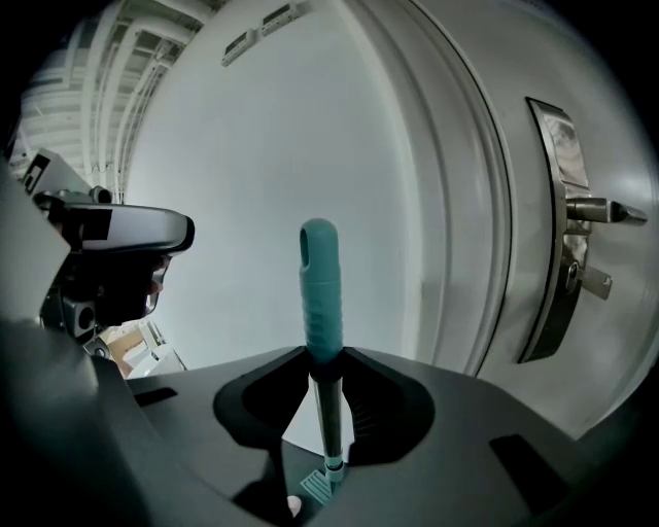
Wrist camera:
Q: I want to know how far the slim mop near 320,300 is from the camera. Round it.
A: Approximately 8 cm
Q: Along the viewing direction, how far away is the spot at pixel 320,362? Round it.
A: Approximately 9 cm
Q: At what distance from the camera does the spot at pixel 371,181 appear? Round it.
A: Approximately 15 cm
Q: Please report the distance between the lens and the spot at pixel 262,204. Round it.
A: Approximately 20 cm
Q: whats closer to the camera the spot at pixel 453,175 or the spot at pixel 369,327
A: The spot at pixel 453,175
Q: depth from camera for the spot at pixel 261,223
Round it.
A: Approximately 21 cm
Q: What is the depth value of the spot at pixel 356,134? Round it.
A: Approximately 14 cm
Q: I'd like to know the distance between the slim mop near 320,300 and the spot at pixel 453,175. Round it.
A: Approximately 14 cm
